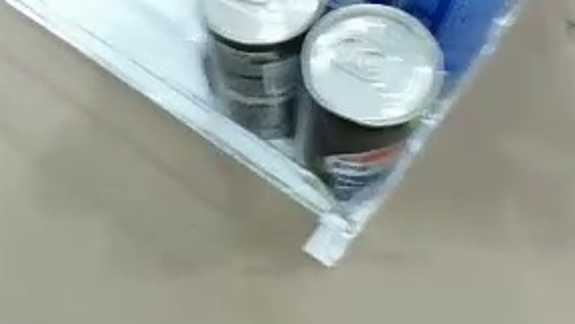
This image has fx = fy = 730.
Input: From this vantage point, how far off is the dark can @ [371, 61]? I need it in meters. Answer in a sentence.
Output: That's 0.272 m.
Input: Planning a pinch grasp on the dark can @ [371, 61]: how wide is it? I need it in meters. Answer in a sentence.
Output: I'd put it at 0.048 m.
